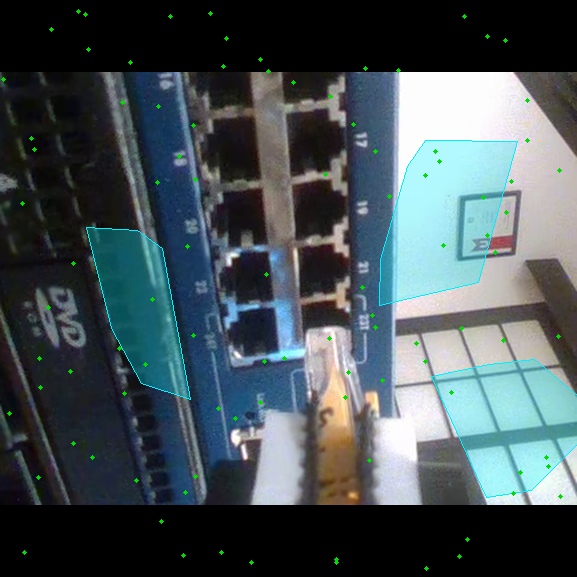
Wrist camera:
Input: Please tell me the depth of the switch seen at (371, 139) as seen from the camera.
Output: 5.6 in
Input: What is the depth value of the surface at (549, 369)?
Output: 169.6 in
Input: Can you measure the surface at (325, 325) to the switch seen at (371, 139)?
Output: 1.8 in
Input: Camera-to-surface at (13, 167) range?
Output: 5.0 in
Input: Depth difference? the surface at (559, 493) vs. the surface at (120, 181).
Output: 138.4 in
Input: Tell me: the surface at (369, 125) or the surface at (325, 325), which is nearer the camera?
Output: The surface at (369, 125)
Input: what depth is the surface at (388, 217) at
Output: 6.0 in
